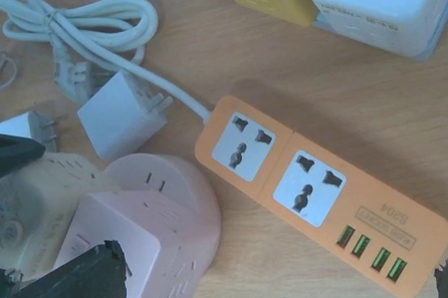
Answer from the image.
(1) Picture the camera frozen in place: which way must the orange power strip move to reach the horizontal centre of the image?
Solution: left
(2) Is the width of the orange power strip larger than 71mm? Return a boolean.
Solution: false
